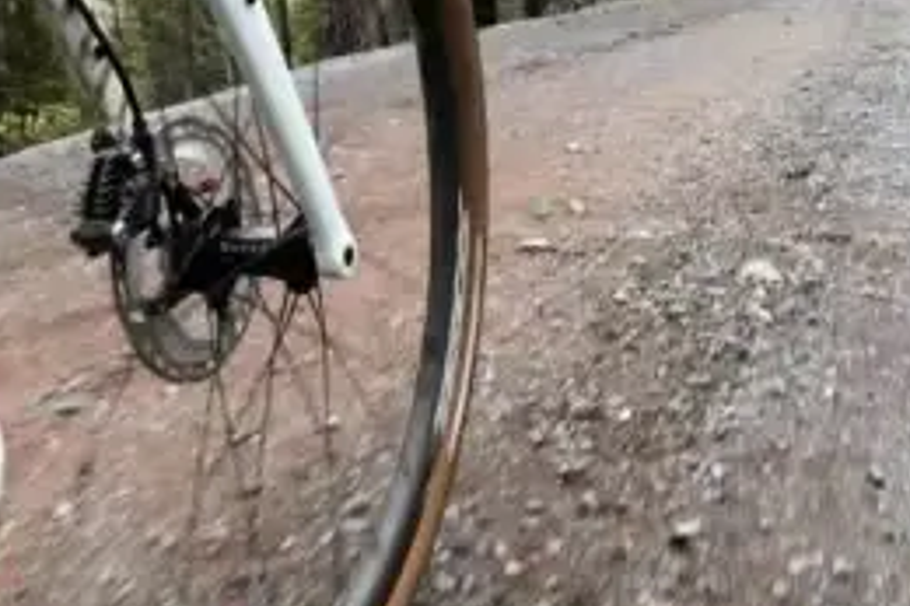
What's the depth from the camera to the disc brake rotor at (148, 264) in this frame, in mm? 961 mm.
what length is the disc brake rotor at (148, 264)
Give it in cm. 15.5 cm.
